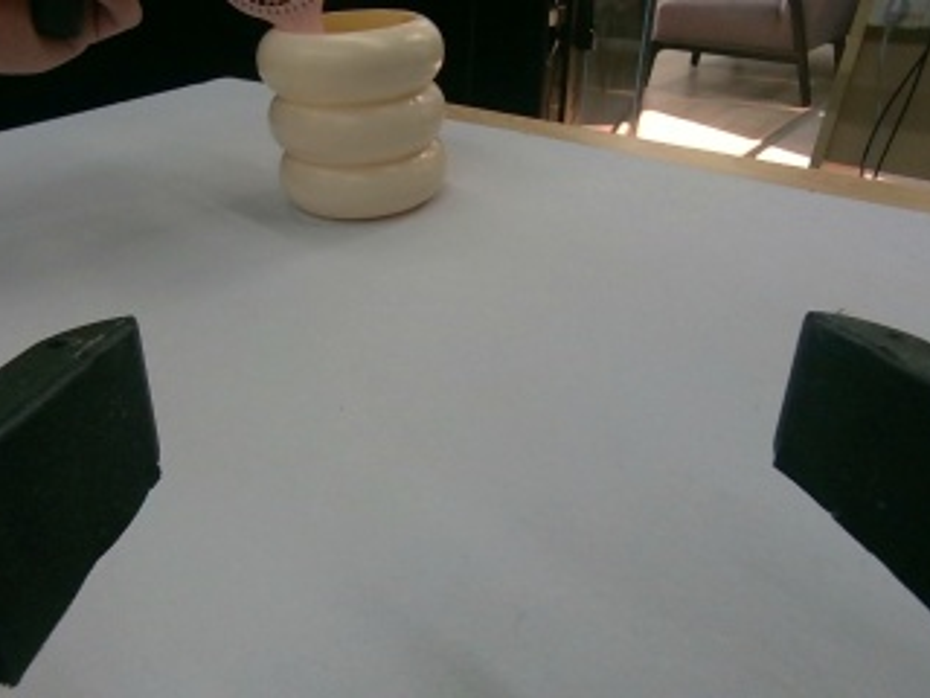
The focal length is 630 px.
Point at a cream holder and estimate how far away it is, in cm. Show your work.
Position in the image: (356, 117)
Opposite edges: (272, 115), (444, 111)
Apparent size = sqrt((444 - 272)**2 + (115 - 111)**2) = 172 px
Physical size ~ 9.5 cm
Depth = focal length * physical size / apparent size = 630 * 9.5 / 172 = 34.8 cm
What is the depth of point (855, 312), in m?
0.27
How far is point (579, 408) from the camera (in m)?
0.23
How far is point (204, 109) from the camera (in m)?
0.60
